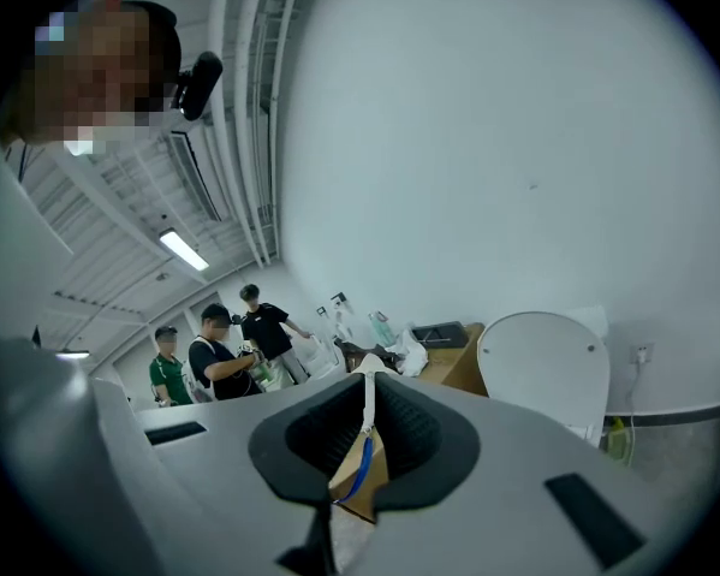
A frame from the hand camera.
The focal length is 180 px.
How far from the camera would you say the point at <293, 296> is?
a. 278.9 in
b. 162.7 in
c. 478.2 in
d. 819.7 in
b
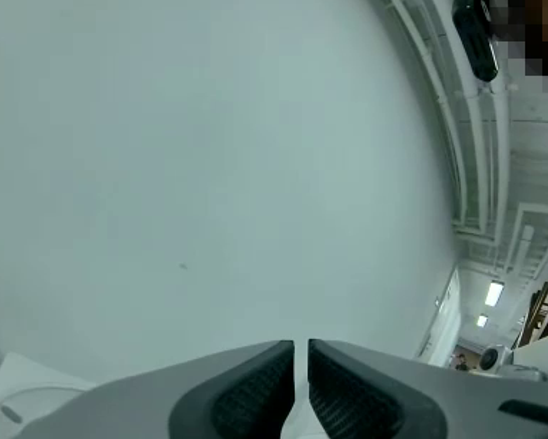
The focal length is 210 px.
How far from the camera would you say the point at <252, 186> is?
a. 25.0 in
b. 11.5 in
a
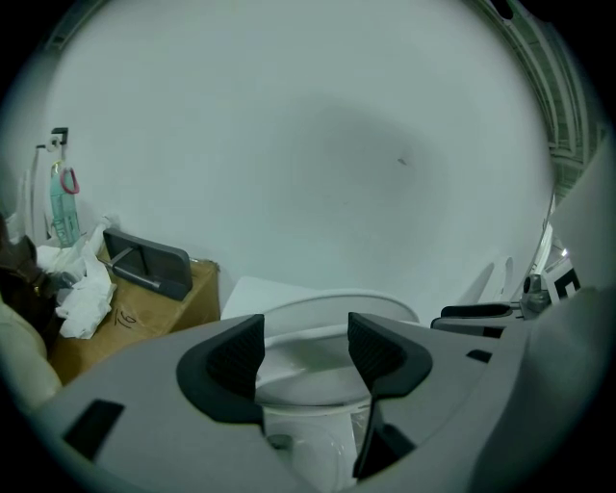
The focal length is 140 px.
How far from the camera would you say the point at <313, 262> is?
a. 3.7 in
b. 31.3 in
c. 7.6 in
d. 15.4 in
d
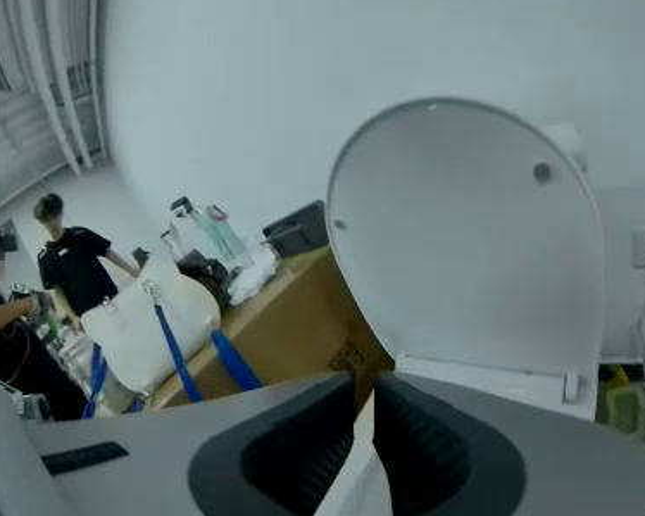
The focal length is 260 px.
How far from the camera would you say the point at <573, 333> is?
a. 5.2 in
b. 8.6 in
b
